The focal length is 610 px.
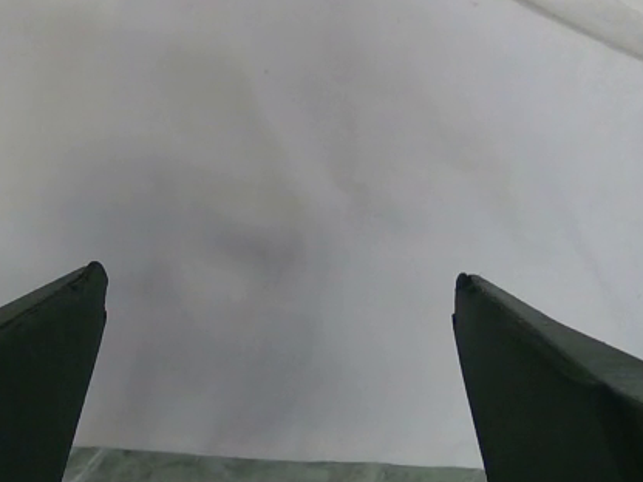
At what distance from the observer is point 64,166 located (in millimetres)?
218

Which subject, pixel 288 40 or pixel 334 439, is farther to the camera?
pixel 334 439

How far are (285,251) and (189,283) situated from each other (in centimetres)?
4.3

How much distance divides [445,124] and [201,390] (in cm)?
16.1

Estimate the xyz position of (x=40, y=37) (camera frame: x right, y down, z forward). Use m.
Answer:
(-0.100, -0.072, 0.207)

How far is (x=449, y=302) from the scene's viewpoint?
29.7 cm

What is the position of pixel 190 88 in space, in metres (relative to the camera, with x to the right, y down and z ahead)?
(-0.051, -0.059, 0.231)

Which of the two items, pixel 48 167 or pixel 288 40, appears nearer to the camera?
pixel 48 167

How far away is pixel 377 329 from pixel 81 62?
0.560 ft

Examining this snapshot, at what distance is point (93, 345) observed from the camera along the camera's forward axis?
0.143 meters

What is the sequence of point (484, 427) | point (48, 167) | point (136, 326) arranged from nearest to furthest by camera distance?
point (484, 427) < point (48, 167) < point (136, 326)

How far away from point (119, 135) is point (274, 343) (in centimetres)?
10.9

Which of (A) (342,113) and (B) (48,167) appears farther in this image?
(A) (342,113)

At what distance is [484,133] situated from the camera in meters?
0.289

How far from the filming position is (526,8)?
0.286 metres

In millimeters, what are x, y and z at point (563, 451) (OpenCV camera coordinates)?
(35, 30, 90)

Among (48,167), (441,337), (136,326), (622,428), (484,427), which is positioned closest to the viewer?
(622,428)

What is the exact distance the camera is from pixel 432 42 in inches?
10.62

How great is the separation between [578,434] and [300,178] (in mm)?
185

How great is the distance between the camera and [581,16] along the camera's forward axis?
0.298 m

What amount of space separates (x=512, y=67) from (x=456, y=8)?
0.135 ft

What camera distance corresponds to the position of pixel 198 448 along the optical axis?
0.861 feet

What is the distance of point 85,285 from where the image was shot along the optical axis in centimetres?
13.6
